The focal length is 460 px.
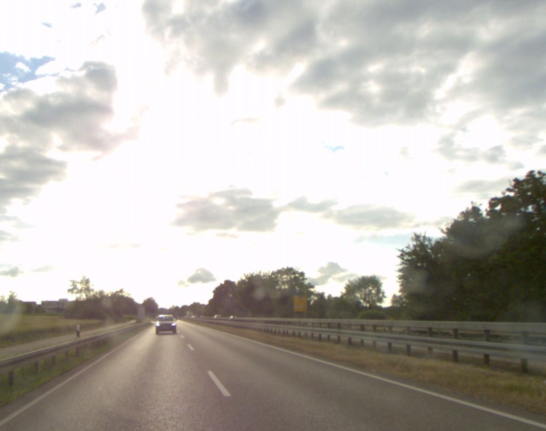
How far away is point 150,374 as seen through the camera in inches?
465

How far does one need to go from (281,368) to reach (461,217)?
1135 inches

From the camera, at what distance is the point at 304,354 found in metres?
17.4

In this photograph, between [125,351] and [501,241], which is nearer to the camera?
[125,351]

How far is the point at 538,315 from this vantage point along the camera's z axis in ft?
94.1

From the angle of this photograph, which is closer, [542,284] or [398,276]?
[542,284]

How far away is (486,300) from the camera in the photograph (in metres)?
34.1

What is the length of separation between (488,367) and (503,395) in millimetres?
4459

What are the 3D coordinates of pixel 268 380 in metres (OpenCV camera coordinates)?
(-0.12, 3.97, 10.96)

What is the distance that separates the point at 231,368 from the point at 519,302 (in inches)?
913

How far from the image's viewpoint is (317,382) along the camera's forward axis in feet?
34.7

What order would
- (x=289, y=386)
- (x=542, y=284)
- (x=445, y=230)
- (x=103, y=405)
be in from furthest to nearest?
(x=445, y=230) → (x=542, y=284) → (x=289, y=386) → (x=103, y=405)

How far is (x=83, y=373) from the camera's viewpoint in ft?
39.5

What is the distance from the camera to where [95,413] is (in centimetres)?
692

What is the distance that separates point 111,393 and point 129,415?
2.29 metres

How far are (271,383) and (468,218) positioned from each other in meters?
27.9

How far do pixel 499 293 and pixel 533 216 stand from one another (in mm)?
6736

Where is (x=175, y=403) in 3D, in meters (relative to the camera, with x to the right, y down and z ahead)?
(-1.81, 3.48, 8.03)

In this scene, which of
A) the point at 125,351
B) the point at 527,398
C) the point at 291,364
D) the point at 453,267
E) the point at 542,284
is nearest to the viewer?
the point at 527,398

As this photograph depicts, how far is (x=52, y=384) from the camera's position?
1009cm

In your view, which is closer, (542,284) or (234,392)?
(234,392)

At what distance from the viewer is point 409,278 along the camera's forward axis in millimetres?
40545

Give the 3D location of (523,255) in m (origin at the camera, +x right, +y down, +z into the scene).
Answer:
(12.74, 2.53, 28.43)
